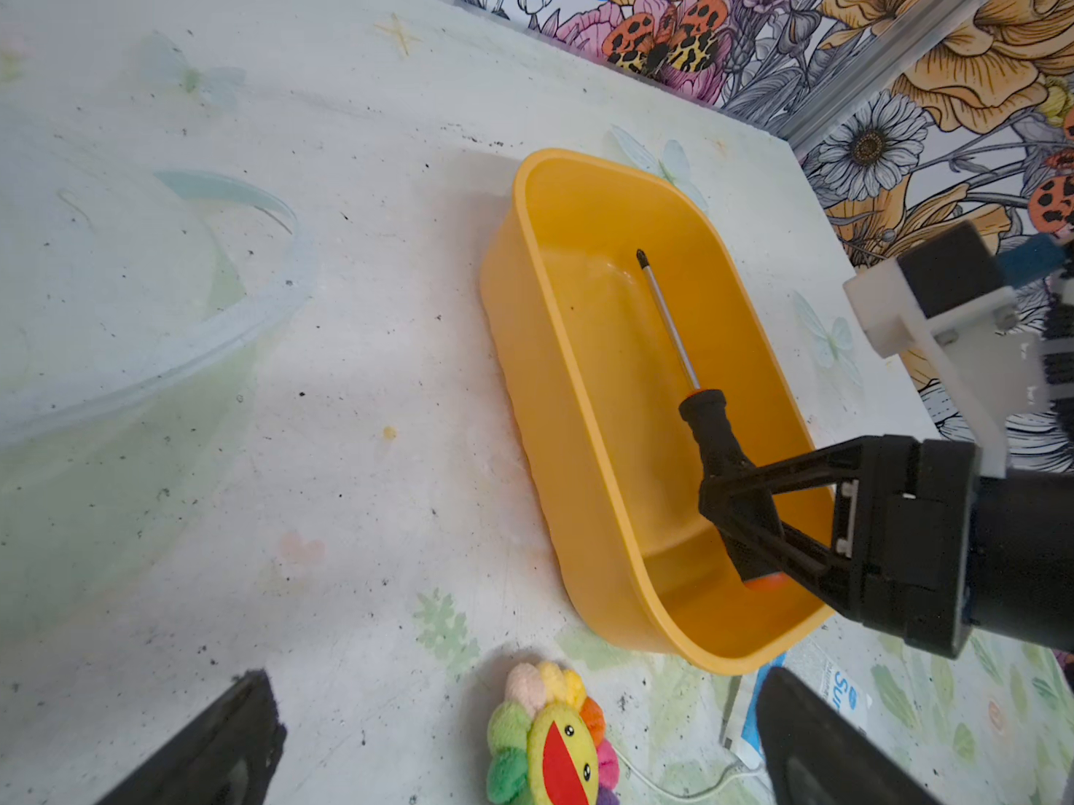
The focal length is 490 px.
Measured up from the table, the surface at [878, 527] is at 11.9cm.
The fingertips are 11.5cm off the table.
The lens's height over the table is 20.8cm.
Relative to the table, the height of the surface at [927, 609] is 12.6cm.
